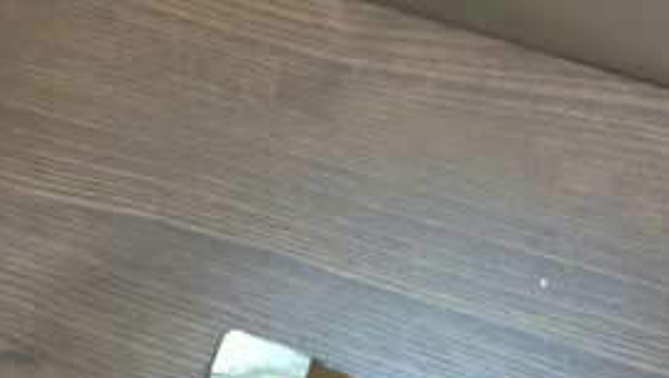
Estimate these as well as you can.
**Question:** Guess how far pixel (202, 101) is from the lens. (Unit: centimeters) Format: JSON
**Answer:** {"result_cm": 44.4}

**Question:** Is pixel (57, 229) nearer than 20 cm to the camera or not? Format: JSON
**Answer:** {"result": false}

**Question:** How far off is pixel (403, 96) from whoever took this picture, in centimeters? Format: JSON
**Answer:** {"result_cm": 46.7}

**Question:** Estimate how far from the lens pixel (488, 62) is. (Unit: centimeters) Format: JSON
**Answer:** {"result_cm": 48.5}

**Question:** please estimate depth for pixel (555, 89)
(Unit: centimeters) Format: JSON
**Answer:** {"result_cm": 48.5}

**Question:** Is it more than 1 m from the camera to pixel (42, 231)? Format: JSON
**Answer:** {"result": false}

